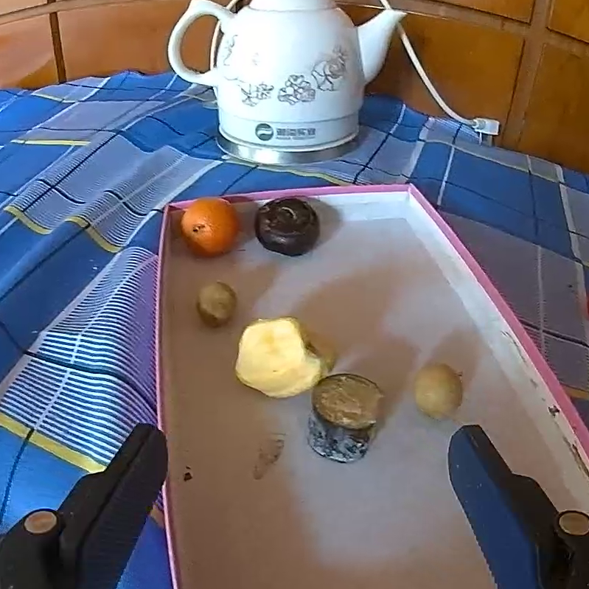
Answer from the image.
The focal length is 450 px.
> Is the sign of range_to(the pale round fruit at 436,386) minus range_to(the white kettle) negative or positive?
negative
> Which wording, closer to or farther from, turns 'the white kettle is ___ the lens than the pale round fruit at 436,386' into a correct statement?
farther from
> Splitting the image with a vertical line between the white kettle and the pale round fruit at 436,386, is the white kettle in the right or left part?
left
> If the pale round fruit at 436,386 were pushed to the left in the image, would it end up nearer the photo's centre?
yes
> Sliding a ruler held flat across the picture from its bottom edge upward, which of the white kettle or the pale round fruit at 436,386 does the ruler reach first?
the pale round fruit
